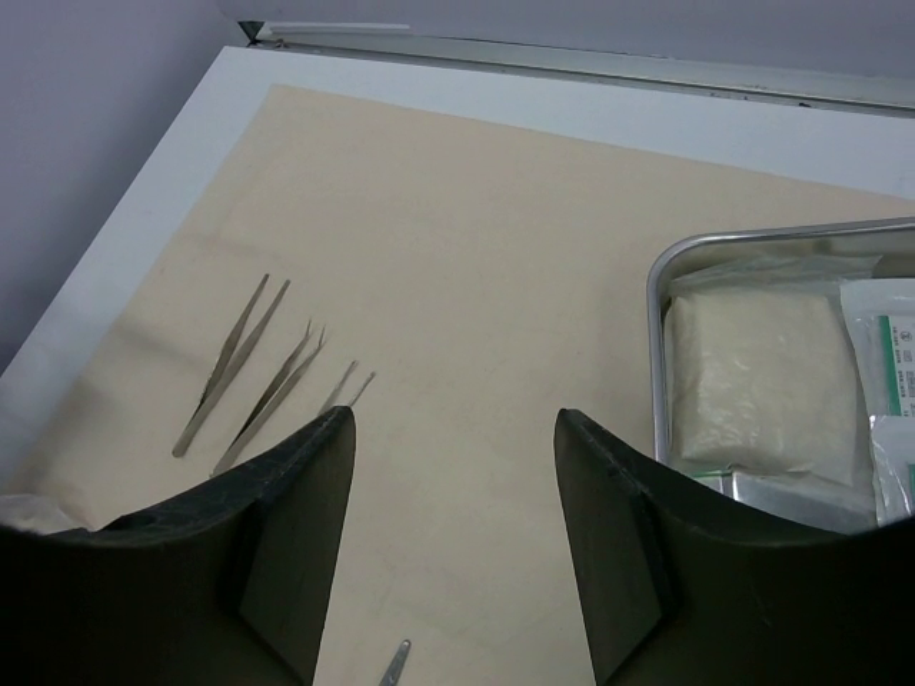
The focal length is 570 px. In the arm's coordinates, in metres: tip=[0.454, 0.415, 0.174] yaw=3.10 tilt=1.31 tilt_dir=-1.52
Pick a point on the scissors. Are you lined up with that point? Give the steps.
Scissors: pixel (398, 663)
Going straight down, the gripper lands at: (547, 501)
Offset right in the image ~ -0.080 m
Offset up in the image ~ -0.076 m
Image right, in the arm's axes = (cos(yaw), sin(yaw)) = (cos(3.10), sin(3.10)) = (-0.999, 0.042)
Image up, in the arm's axes = (-sin(yaw), cos(yaw)) = (-0.042, -0.999)
Move = offset right * image right + offset up * image up = -0.080 * (-0.999, 0.042) + (-0.076) * (-0.042, -0.999) = (0.083, 0.073) m
Target = tip + move = (0.454, 0.415) + (0.083, 0.073) = (0.537, 0.488) m
Distance to move = sqrt(0.083**2 + 0.073**2) = 0.111 m
Lined up (within 0.02 m)? 0.111 >= 0.02, so no
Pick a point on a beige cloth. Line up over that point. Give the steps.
Beige cloth: pixel (472, 257)
Going straight down, the gripper lands at: (547, 501)
Offset right in the image ~ -0.038 m
Offset up in the image ~ 0.154 m
Image right, in the arm's axes = (cos(yaw), sin(yaw)) = (cos(3.10), sin(3.10)) = (-0.999, 0.042)
Image up, in the arm's axes = (-sin(yaw), cos(yaw)) = (-0.042, -0.999)
Move = offset right * image right + offset up * image up = -0.038 * (-0.999, 0.042) + 0.154 * (-0.042, -0.999) = (0.031, -0.155) m
Target = tip + move = (0.454, 0.415) + (0.031, -0.155) = (0.485, 0.260) m
Distance to move = sqrt(0.031**2 + (-0.155)**2) = 0.158 m
Lined up before the move (within 0.02 m)? 0.158 >= 0.02, so no
